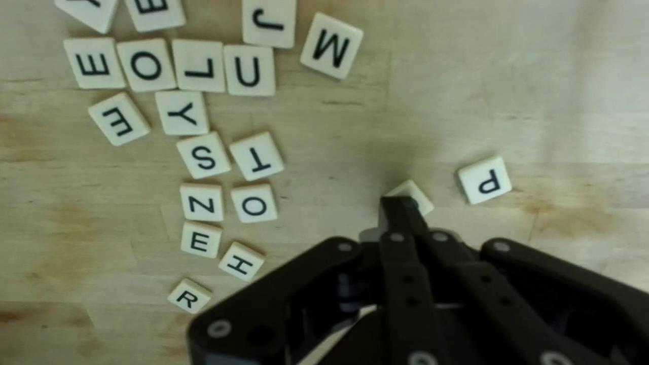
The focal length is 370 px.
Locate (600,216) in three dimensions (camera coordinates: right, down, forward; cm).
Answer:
(12.7, 1.5, 17.3)

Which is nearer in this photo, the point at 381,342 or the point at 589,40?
the point at 381,342

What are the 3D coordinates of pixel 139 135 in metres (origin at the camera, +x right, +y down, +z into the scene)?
(-0.080, -0.021, 0.159)

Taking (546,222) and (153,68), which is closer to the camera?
(153,68)

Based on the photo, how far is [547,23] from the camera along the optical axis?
13.3 centimetres

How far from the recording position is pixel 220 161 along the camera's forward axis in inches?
6.43

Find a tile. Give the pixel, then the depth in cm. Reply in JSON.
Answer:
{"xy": [409, 188], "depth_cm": 16.9}

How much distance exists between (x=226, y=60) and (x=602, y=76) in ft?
0.467

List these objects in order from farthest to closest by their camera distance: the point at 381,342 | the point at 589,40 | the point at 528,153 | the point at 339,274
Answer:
the point at 528,153 → the point at 589,40 → the point at 339,274 → the point at 381,342

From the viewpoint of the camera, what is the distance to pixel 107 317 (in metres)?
0.226

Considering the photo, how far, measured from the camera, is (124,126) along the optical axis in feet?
0.513

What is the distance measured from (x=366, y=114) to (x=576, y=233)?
0.119 meters

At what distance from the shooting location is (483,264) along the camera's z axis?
0.104 m

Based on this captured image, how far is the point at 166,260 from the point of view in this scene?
0.200 metres

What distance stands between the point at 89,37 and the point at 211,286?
0.440 ft

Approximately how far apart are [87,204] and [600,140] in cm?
23.4

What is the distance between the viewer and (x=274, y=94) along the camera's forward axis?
0.494 ft

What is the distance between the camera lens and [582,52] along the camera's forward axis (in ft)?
0.450
